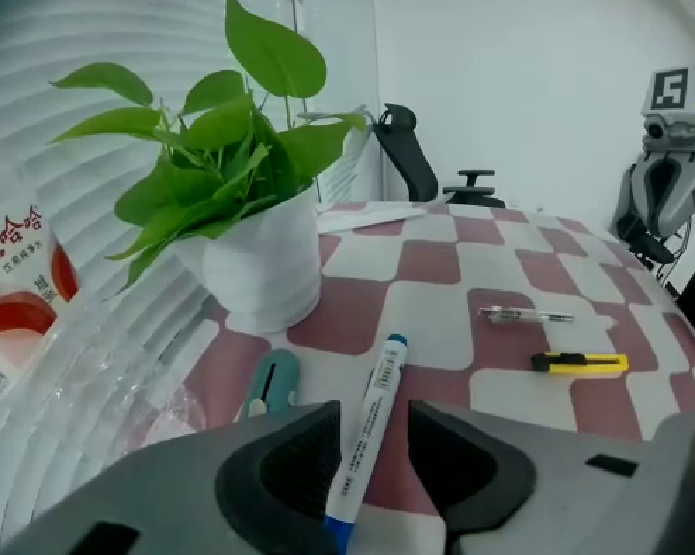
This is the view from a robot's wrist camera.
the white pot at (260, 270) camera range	123 millimetres
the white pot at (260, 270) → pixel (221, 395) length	96 millimetres
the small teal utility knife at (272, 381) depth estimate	120 millimetres
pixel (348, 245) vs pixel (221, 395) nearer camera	pixel (221, 395)
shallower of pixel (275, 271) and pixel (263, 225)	pixel (263, 225)
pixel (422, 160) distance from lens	1260 millimetres
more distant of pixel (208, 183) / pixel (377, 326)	pixel (377, 326)
